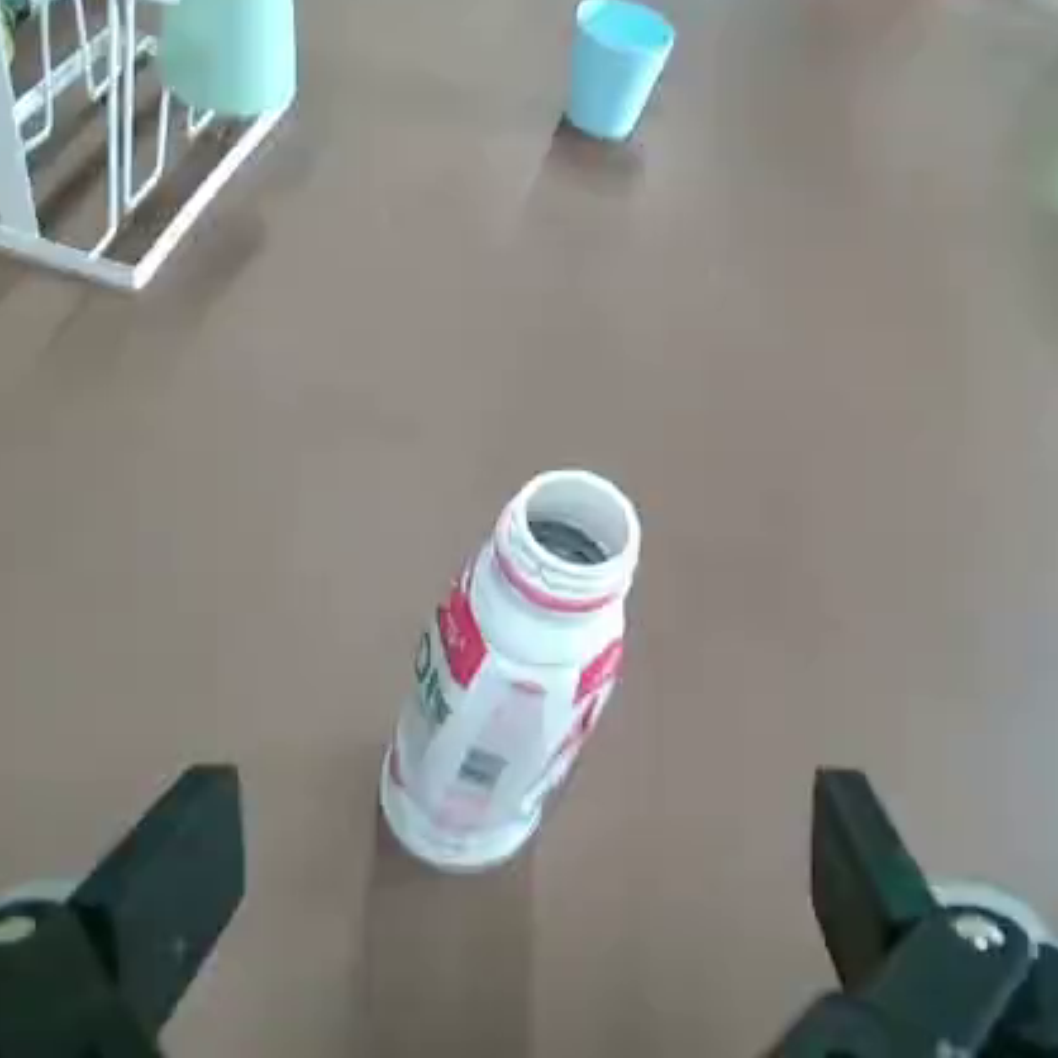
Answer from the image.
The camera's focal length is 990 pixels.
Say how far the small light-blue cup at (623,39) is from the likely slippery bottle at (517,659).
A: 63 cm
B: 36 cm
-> A
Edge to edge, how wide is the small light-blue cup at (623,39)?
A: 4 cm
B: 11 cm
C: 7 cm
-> C
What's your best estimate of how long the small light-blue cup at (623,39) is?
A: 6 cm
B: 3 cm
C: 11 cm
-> C
